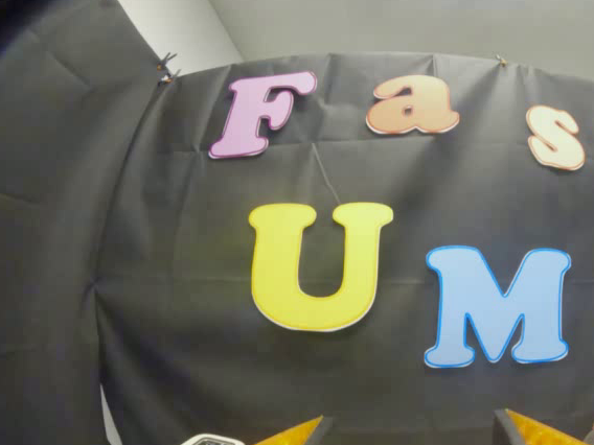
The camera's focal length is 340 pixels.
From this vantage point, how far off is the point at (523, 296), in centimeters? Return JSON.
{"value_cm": 65.5}
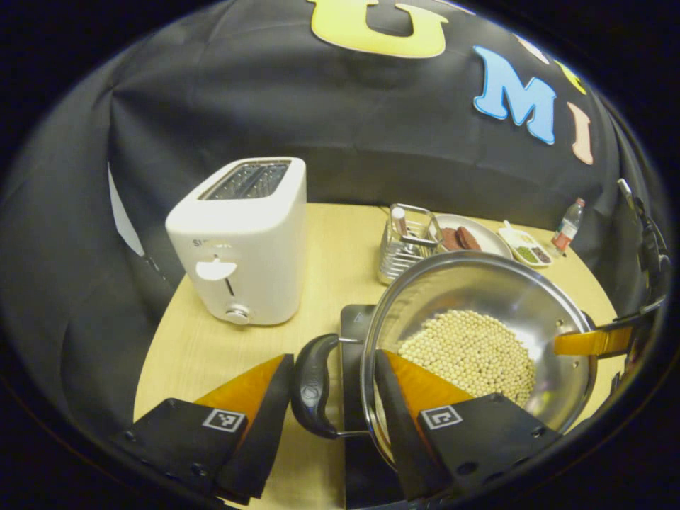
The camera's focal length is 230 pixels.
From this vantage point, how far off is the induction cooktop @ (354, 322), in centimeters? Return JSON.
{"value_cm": 24.3}
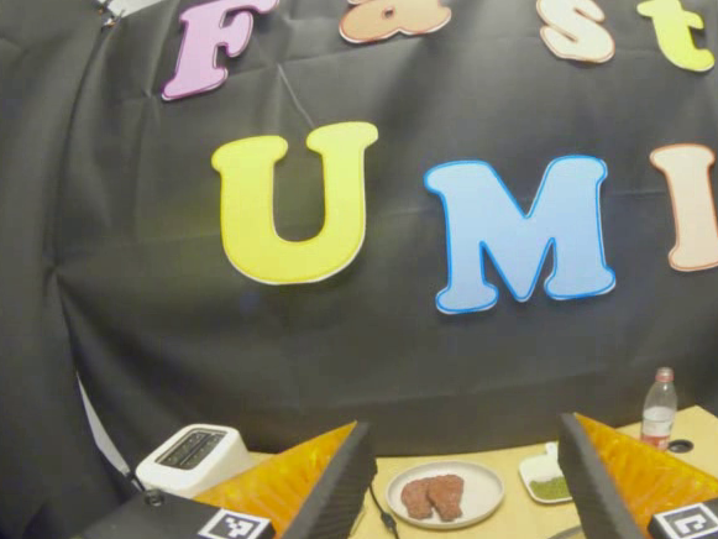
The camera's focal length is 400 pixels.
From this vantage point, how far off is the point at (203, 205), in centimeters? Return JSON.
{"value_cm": 83.8}
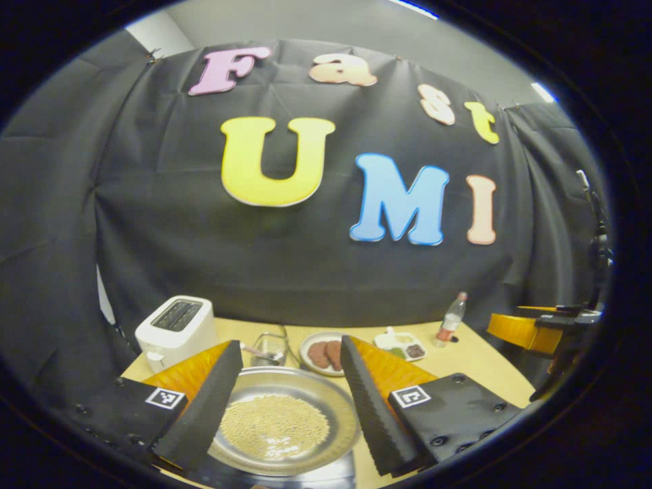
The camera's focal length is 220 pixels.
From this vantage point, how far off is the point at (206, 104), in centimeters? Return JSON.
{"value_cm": 57.4}
